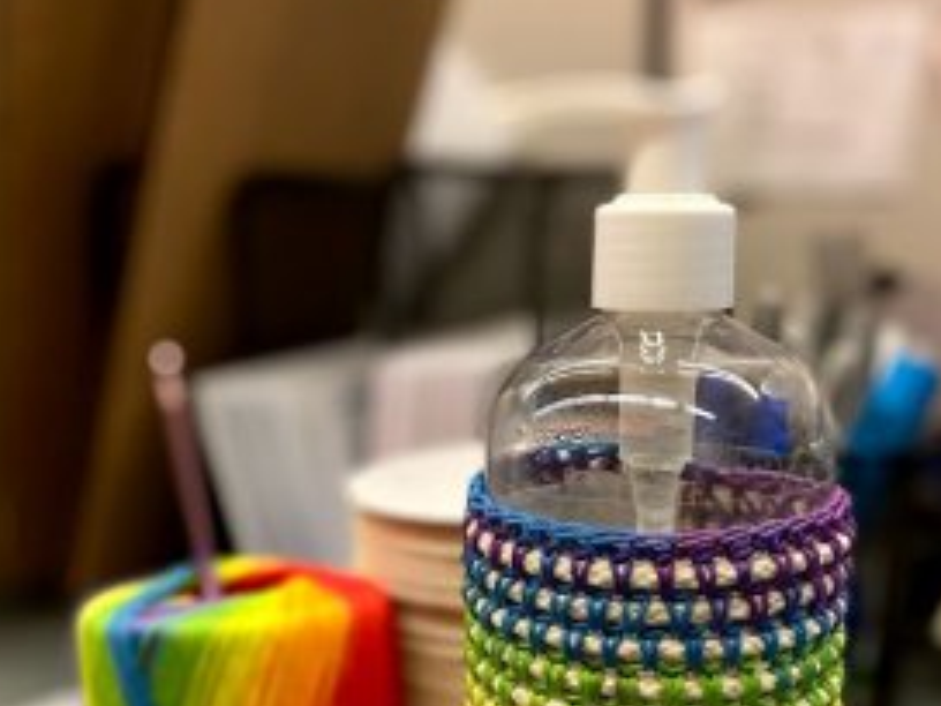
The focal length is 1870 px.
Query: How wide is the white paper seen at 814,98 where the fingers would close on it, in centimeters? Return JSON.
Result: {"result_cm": 8.7}
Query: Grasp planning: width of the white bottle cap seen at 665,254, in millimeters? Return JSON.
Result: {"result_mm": 30}
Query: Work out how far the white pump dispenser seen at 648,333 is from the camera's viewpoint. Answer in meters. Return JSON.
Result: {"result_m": 0.428}
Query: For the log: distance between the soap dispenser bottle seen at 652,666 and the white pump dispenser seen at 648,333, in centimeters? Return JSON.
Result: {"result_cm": 8.3}
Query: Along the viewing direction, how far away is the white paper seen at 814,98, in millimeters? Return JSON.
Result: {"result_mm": 820}
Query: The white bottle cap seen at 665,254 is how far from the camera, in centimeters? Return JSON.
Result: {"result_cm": 39.8}
